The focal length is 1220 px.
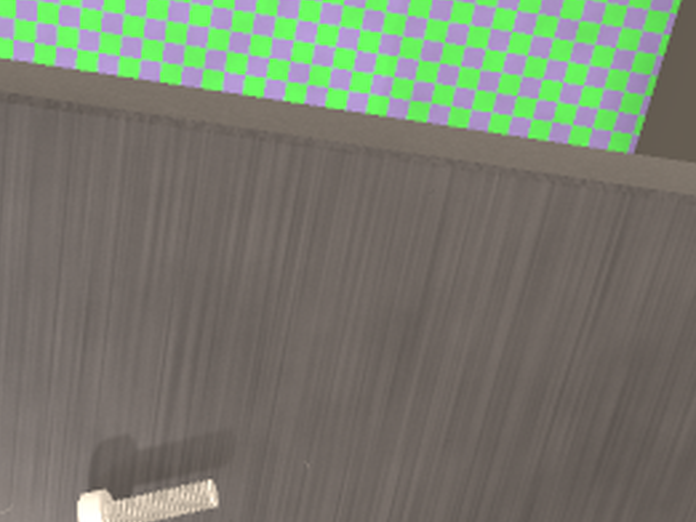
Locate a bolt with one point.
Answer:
(137, 510)

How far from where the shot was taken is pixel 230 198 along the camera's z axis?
0.30 meters

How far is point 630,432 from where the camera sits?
33.3 cm

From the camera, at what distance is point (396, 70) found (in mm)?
1134

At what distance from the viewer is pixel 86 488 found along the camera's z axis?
332mm

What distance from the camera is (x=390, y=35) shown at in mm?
1120

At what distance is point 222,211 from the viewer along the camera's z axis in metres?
0.30

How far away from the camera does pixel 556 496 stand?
341mm

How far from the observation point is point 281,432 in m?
0.33
